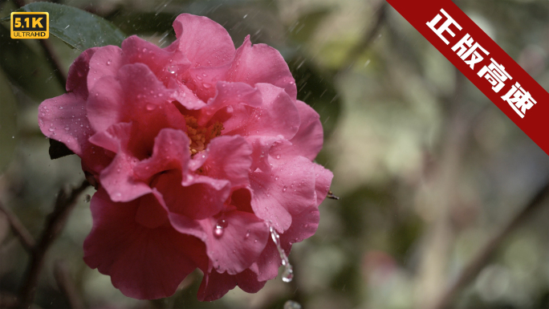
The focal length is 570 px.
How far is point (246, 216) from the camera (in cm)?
19.2
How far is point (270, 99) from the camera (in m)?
0.203
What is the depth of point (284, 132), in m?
0.202
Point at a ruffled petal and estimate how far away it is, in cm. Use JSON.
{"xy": [138, 250], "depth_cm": 18.7}
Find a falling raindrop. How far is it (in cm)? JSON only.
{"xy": [282, 256], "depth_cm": 20.4}
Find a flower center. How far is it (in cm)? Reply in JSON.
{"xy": [201, 134], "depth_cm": 19.9}
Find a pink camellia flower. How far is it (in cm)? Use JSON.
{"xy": [190, 160], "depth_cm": 17.9}
